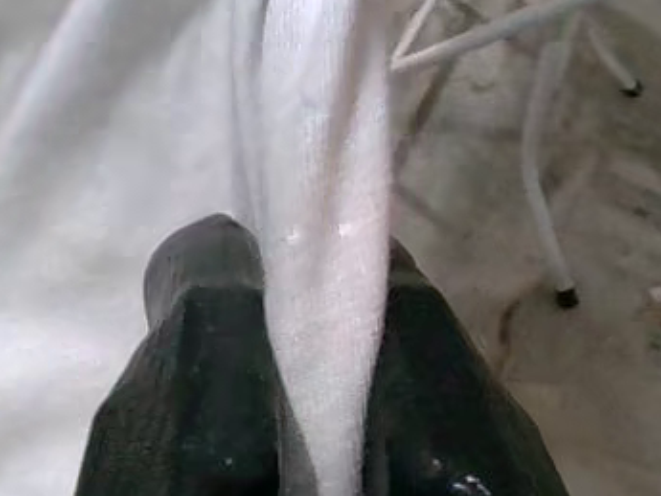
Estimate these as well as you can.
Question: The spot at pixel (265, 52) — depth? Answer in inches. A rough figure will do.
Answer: 3

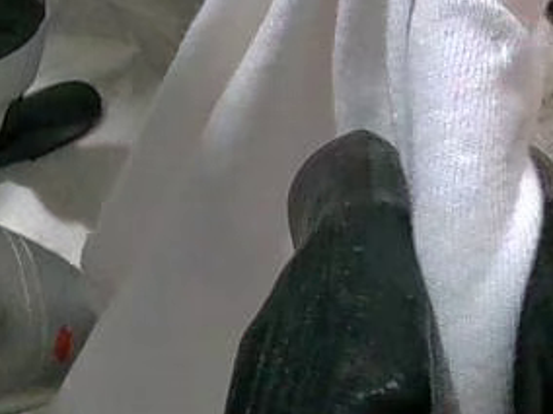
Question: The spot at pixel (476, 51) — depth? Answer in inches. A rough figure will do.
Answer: 3

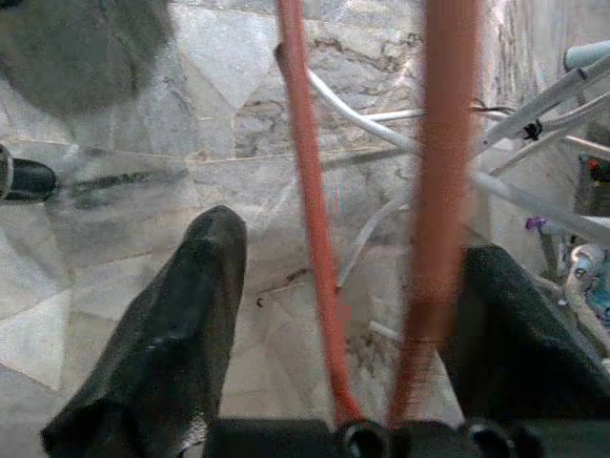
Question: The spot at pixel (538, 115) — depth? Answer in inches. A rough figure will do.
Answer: 22

